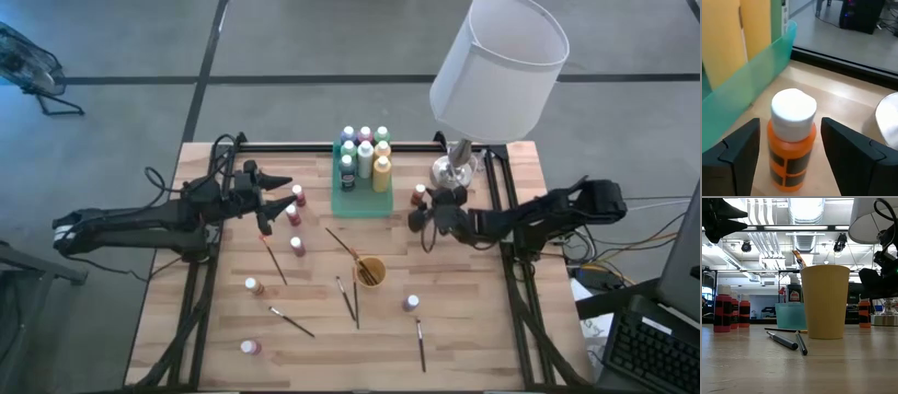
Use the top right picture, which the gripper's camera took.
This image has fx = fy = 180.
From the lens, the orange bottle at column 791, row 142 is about 4.4 inches away.
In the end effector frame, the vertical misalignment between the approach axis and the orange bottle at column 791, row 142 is 0.4 inches down.
